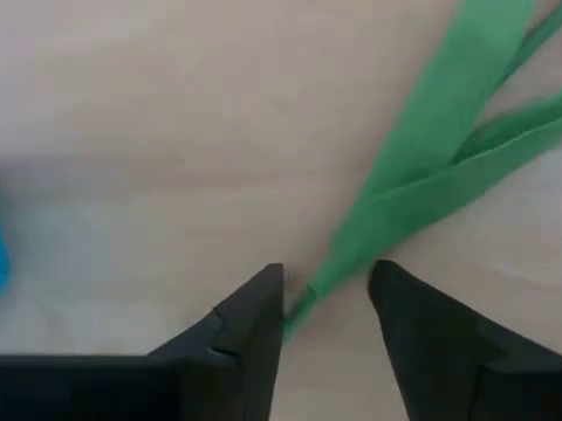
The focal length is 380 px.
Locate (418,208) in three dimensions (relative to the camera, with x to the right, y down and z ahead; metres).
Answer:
(0.031, 0.000, 0.083)

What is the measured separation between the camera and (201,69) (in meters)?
0.088

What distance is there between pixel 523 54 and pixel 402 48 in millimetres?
26

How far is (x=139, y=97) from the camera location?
90 millimetres

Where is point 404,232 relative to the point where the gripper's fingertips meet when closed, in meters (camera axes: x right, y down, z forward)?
(0.012, -0.014, -0.023)

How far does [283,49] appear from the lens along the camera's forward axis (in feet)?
0.277

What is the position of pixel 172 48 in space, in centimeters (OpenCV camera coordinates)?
(-2.5, -3.7, 8.8)

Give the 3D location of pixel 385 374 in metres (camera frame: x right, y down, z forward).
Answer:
(0.025, 0.039, 0.088)

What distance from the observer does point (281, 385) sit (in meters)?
0.092

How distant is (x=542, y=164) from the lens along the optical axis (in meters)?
0.079

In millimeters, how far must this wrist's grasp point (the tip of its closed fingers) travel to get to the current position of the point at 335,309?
21

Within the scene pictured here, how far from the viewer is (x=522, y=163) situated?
0.079 meters

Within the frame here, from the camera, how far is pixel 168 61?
0.088m

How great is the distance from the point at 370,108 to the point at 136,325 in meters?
0.076

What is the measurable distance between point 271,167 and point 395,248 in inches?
1.35

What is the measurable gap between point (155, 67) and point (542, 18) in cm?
8.5

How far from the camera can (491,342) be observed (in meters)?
0.061

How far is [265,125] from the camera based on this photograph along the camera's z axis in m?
0.086

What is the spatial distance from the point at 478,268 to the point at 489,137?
0.029 metres

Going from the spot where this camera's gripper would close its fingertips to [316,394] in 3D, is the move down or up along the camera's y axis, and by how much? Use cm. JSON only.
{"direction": "down", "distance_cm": 2.6}

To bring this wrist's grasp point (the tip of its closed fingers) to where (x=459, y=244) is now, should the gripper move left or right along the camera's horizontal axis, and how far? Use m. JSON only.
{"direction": "right", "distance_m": 0.024}

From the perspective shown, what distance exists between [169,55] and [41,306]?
70 mm
